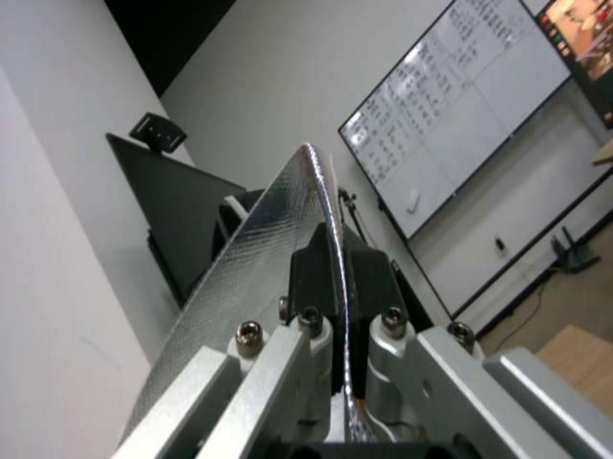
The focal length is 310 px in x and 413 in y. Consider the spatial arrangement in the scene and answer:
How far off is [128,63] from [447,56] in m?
2.20

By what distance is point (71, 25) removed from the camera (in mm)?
1469

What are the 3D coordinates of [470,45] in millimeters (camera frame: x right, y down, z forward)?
(1221, -1042, 2320)

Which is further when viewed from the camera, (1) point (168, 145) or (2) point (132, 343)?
(1) point (168, 145)

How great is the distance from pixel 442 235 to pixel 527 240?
675 millimetres

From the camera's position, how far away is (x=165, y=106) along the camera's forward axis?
304.0 cm

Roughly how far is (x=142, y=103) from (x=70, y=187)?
0.90m

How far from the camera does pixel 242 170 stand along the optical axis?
288.6 centimetres

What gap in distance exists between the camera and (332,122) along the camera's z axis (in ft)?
8.88

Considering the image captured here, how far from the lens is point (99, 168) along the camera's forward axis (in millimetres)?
1125

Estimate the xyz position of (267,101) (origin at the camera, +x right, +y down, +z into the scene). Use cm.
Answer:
(-36.6, -87.7, 282.2)

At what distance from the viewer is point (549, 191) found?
256.2cm

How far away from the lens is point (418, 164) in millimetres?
2405

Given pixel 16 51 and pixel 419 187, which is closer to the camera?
pixel 16 51

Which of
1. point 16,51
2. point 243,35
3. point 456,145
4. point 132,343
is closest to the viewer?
point 132,343

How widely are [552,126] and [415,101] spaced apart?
3.927ft

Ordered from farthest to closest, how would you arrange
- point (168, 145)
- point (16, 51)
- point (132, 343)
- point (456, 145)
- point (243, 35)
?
point (243, 35) > point (456, 145) > point (168, 145) > point (16, 51) > point (132, 343)

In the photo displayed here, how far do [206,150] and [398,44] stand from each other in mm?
1856

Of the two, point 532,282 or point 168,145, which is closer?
point 168,145

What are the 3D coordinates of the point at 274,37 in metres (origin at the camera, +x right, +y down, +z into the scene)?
(-0.301, -1.308, 2.796)

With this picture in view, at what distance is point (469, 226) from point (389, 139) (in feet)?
3.06

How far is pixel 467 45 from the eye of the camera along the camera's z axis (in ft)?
7.63

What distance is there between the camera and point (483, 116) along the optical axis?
2.31 metres
